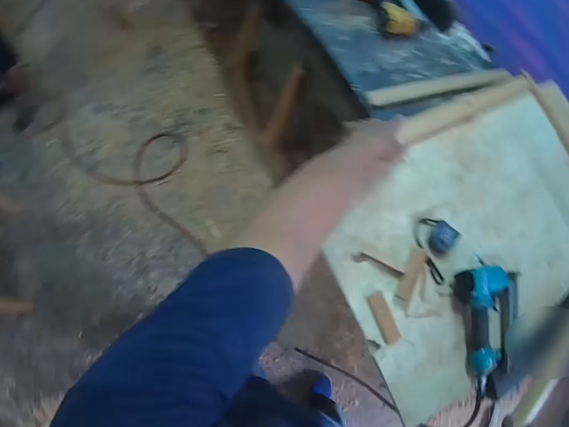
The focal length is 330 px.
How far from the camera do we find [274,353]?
1.279m

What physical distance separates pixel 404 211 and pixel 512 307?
30.5cm

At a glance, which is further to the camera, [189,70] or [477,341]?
[189,70]

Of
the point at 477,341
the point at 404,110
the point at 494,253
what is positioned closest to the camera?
the point at 477,341

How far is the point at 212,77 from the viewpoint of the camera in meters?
1.594

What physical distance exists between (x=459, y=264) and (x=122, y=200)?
4.471 feet

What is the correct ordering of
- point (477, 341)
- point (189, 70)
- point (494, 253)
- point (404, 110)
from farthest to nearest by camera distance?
point (189, 70), point (404, 110), point (494, 253), point (477, 341)

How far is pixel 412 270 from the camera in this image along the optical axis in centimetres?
54.1

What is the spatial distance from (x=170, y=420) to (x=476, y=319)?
55.6 centimetres

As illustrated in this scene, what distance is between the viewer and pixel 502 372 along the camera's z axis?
0.504m

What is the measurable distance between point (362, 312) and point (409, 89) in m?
0.479

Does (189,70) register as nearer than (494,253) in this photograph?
No

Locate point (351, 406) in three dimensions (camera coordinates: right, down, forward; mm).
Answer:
(301, 818, 1232)

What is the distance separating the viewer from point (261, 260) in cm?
27.0

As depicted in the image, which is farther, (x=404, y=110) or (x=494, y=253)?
(x=404, y=110)

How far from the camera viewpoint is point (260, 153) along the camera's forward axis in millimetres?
1448

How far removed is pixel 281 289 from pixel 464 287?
42.5cm

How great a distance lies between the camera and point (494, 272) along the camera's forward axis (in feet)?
1.710

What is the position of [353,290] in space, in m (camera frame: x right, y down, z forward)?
(0.117, 0.129, 0.546)

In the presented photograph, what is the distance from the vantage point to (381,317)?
532mm

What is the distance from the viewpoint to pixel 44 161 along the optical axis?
4.452 ft

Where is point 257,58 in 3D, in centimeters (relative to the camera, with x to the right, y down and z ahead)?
(-11.6, -72.1, 143.7)

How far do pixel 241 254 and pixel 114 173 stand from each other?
1383mm
